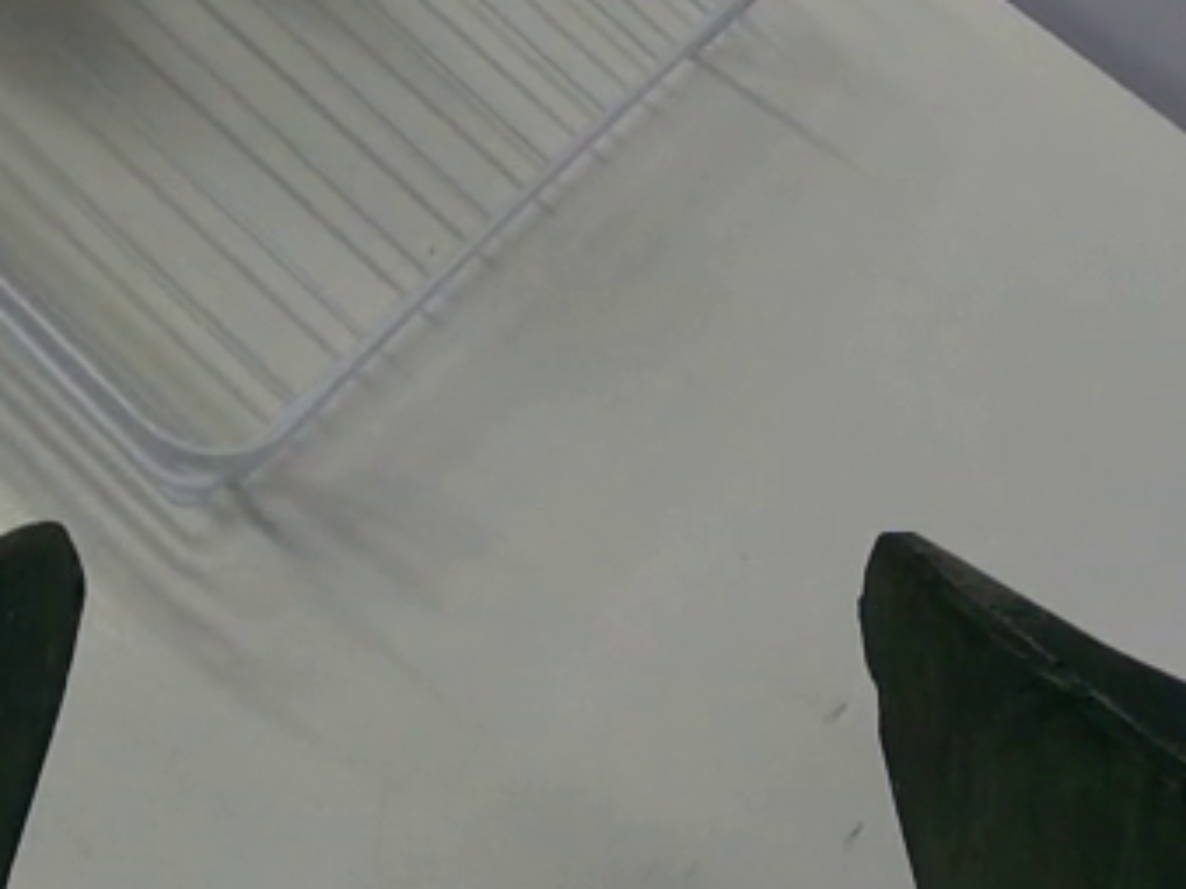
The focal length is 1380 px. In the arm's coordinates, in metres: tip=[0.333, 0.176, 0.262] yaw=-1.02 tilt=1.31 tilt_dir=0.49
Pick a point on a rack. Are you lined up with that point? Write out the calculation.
Rack: pixel (211, 99)
Where the gripper would land, going straight down: (286, 829)
Offset right in the image ≈ -0.042 m
Offset up in the image ≈ 0.223 m
Image right, in the arm's axes = (cos(yaw), sin(yaw)) = (cos(-1.02), sin(-1.02)) = (0.523, -0.852)
Image up, in the arm's axes = (-sin(yaw), cos(yaw)) = (0.852, 0.523)
Move = offset right · image right + offset up · image up = -0.042 · (0.523, -0.852) + 0.223 · (0.852, 0.523) = (0.168, 0.152) m
New position = tip + move = (0.333, 0.176) + (0.168, 0.152) = (0.501, 0.328) m
Length of the move = √(0.168² + 0.152²) = 0.227 m
Lined up (within 0.02 m)? 0.227 ≥ 0.02, so no
